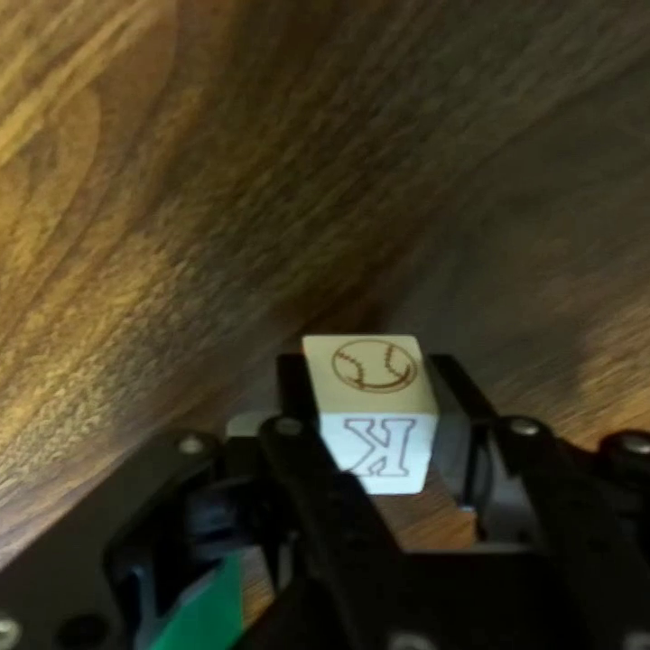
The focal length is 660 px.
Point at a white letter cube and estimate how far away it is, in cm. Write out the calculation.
Location: (375, 410)
Edges: (361, 335), (394, 494)
Apparent size = √((394 − 361)² + (494 − 335)²) = 162 px
Physical size ≈ 4.0 cm
Depth = focal length × physical size ÷ apparent size = 660 × 4.0 ÷ 162 = 16.3 cm
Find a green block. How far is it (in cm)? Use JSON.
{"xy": [211, 608], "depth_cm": 20.4}
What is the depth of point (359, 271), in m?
0.180
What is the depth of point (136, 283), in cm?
17.9
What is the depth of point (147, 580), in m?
0.100
